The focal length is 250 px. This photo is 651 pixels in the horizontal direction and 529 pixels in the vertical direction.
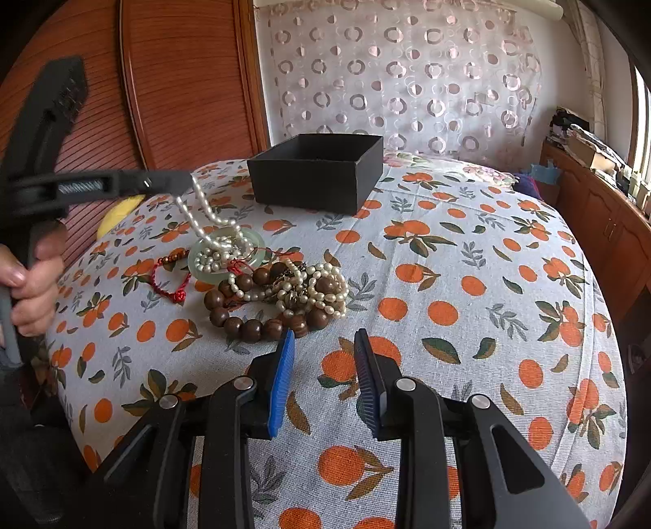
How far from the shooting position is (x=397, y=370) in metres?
0.09

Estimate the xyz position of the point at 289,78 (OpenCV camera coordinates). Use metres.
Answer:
(-0.314, -1.752, 1.723)

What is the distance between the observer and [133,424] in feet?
0.34

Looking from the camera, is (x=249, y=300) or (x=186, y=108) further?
(x=186, y=108)

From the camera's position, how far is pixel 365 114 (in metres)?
1.77

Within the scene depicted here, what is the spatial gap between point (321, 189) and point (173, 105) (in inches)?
39.31

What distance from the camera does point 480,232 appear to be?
215 millimetres

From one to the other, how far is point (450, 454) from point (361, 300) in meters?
0.12

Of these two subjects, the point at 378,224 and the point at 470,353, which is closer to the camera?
the point at 470,353

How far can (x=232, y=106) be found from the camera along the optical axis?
104.0 centimetres

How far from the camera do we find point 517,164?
146.4cm

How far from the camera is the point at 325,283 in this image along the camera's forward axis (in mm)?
165

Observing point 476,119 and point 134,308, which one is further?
point 476,119

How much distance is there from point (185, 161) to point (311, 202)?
0.97 m

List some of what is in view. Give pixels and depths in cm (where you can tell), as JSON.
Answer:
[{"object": "red cord bracelet", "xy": [169, 277]}, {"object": "pale green jade ring", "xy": [261, 248]}, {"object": "wooden wardrobe", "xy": [183, 81], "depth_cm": 70.8}, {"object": "orange-print cover", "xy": [468, 265], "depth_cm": 18.4}, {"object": "white pearl necklace", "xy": [206, 212]}]

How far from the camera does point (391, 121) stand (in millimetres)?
1740

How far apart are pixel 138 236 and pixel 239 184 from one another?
0.17 meters

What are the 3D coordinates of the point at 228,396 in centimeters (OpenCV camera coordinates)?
(-3.0, 3.8, 6.7)
